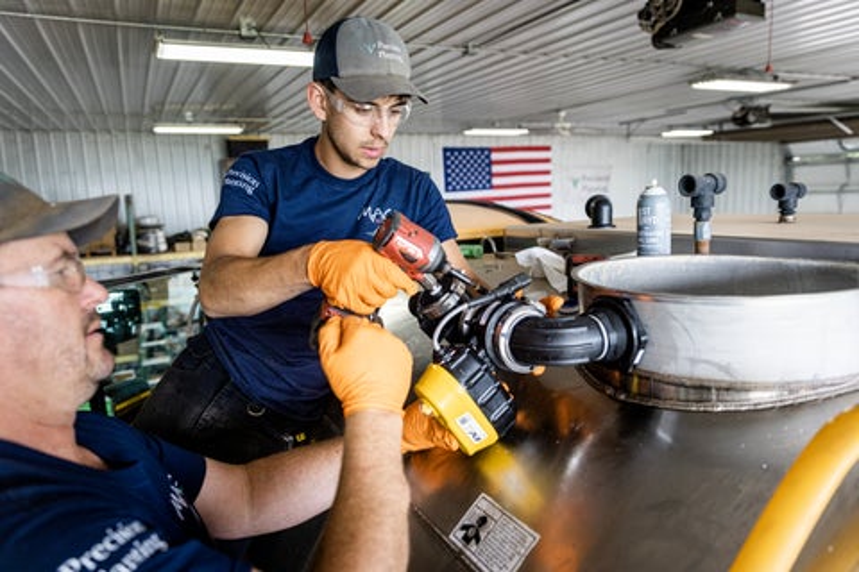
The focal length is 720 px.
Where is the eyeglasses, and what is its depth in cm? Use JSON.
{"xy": [369, 111], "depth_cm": 159.7}
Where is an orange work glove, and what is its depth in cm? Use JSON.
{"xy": [355, 276], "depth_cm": 116.7}
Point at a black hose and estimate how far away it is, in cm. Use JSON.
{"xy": [582, 336], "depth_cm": 120.8}
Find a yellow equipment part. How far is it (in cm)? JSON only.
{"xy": [455, 410], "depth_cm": 117.9}
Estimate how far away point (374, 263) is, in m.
1.17
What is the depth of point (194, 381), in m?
1.80
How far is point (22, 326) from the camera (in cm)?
95.5
